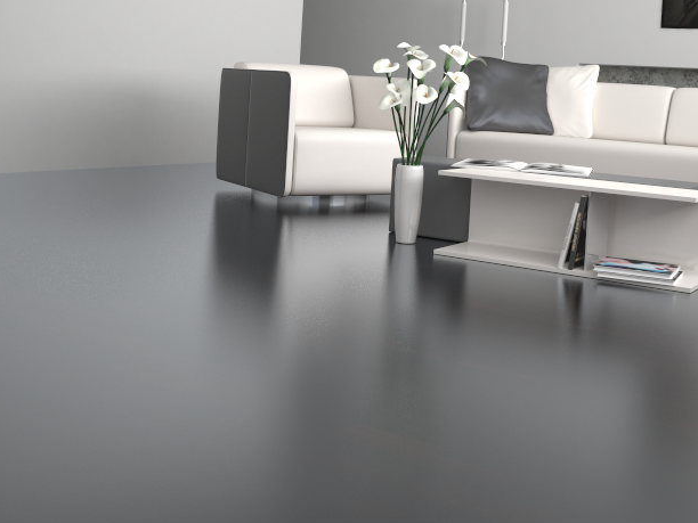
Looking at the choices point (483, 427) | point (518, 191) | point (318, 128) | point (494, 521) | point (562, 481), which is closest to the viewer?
point (494, 521)

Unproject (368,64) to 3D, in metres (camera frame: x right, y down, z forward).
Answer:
(0.17, -1.78, 9.00)

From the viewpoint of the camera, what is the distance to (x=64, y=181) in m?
5.53

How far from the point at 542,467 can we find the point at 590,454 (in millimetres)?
122

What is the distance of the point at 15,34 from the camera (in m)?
5.68

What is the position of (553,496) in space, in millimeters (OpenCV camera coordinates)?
(325, 367, 1648)

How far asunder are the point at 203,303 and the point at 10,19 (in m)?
3.48

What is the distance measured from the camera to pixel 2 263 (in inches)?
129

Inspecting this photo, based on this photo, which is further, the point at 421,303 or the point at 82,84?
the point at 82,84

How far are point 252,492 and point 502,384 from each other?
77 centimetres

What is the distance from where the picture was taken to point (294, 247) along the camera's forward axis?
3.81 metres

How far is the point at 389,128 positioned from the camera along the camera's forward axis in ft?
17.5

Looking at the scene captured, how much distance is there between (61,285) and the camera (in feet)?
9.85

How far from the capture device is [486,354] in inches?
96.4

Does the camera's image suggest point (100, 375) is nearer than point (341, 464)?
No

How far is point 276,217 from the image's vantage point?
4.58 m

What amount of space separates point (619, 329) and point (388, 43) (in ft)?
21.2

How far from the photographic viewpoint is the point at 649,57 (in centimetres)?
746

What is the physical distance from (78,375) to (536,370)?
0.99m

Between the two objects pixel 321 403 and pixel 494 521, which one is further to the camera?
pixel 321 403

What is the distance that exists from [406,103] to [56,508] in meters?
2.51

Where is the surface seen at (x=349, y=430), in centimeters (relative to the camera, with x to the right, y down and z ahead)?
(0, 30, 191)

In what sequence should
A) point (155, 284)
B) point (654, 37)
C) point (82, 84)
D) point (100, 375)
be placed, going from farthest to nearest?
point (654, 37)
point (82, 84)
point (155, 284)
point (100, 375)
